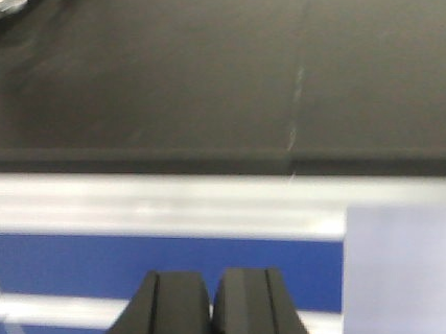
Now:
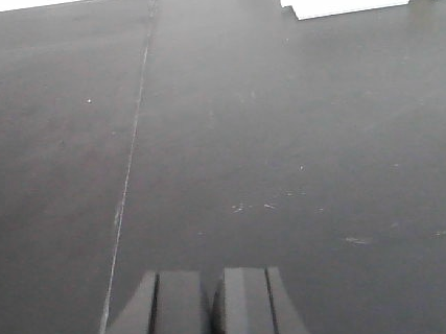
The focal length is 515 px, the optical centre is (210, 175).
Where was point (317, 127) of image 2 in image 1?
[443, 2]
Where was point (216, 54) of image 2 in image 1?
out of view
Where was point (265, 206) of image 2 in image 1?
[402, 36]
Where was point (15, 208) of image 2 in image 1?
[233, 33]
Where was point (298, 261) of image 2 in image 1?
[422, 58]
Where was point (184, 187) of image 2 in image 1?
[345, 27]
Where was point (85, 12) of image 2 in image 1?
out of view
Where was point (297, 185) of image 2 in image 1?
[425, 27]
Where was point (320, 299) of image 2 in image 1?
[434, 71]
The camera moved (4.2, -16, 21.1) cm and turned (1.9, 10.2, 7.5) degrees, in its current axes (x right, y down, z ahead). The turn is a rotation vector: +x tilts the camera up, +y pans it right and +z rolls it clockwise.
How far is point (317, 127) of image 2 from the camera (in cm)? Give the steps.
Same point in image 1: (443, 2)
Lens distortion: small
Corrected for the turn = (443, 2) rotated by (-1.9, -10.2, -7.5) degrees = (317, 9)
Shift in y = 9 - 127 = -118 px
Pixels from centre = 9 - 175 = -166 px
Depth = (focal length × move down - pixels from centre × move ahead) / shift = (515 × (-16) - (-166) × 21.1) / (-118) = (-8240 - (-3502.6)) / (-118) = -4737.4 / (-118) = 40.1 cm
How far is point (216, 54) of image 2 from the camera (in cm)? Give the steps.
Same point in image 1: out of view, so can't triangulate
Depth ≈ 54.5 cm
